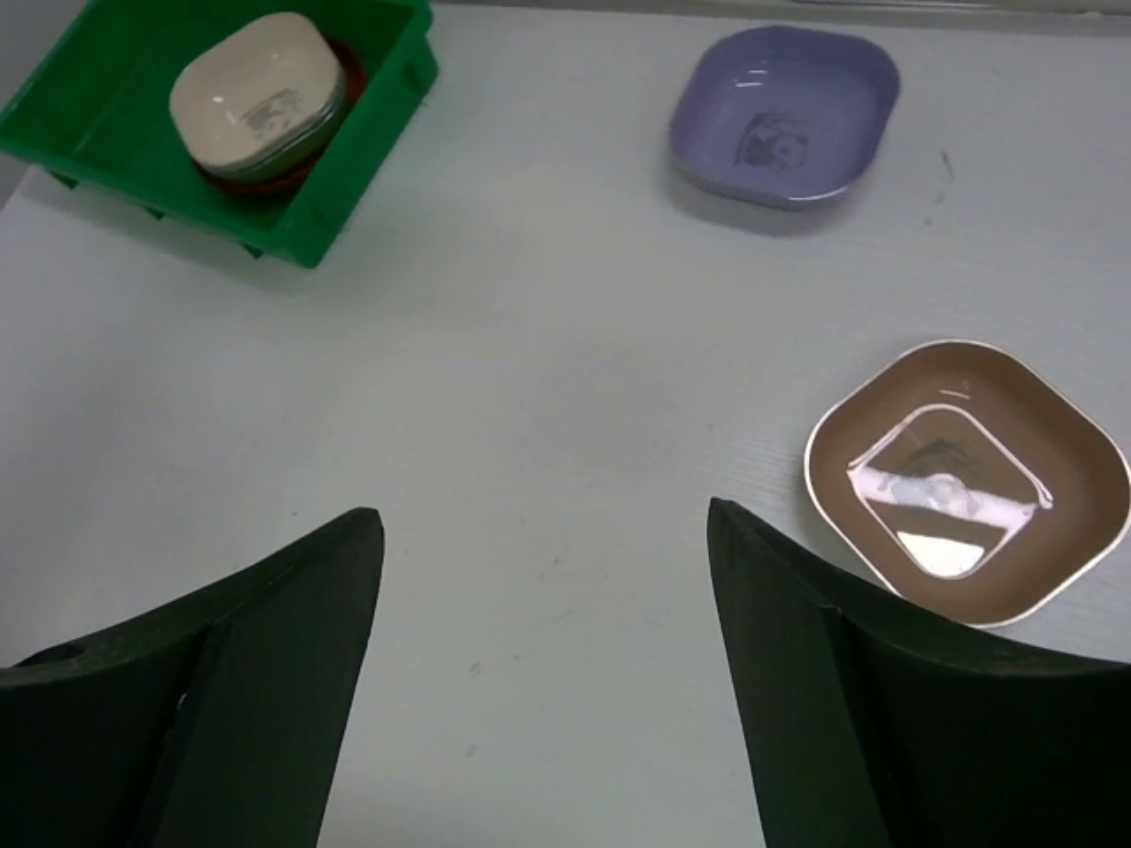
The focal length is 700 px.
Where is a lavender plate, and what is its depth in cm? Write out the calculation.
Location: (783, 110)
Edges: (685, 92), (880, 136)
Size in pixels = √((880 − 685)² + (136 − 92)²) = 200 px
Real size ≈ 14.0 cm
Depth = focal length × real size ÷ size in pixels = 700 × 14.0 ÷ 200 = 49.0 cm
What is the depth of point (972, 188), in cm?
46.5
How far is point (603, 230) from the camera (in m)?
0.517
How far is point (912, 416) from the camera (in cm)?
41.6
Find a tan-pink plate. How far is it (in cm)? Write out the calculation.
Location: (976, 490)
Edges: (874, 569), (1061, 394)
Size in pixels = √((1061 − 874)² + (569 − 394)²) = 256 px
Real size ≈ 13.9 cm
Depth = focal length × real size ÷ size in pixels = 700 × 13.9 ÷ 256 = 38.0 cm
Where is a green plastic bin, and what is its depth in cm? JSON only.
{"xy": [89, 115], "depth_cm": 67.8}
